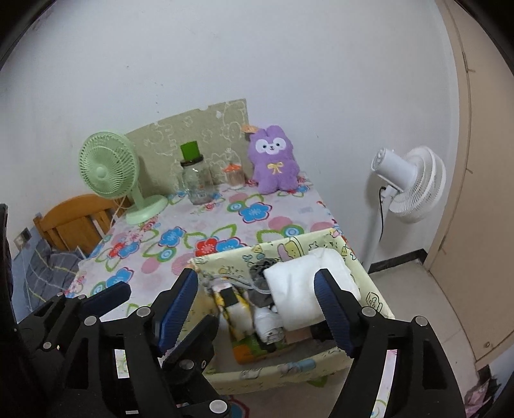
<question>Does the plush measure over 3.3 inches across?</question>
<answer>yep</answer>
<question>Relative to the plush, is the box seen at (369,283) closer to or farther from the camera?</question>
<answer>closer</answer>
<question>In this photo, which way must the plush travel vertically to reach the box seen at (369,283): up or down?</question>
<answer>down</answer>
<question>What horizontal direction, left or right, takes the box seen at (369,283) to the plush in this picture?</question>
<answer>left</answer>
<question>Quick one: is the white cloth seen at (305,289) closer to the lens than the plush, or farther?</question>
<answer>closer</answer>
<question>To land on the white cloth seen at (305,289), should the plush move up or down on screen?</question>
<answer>down</answer>
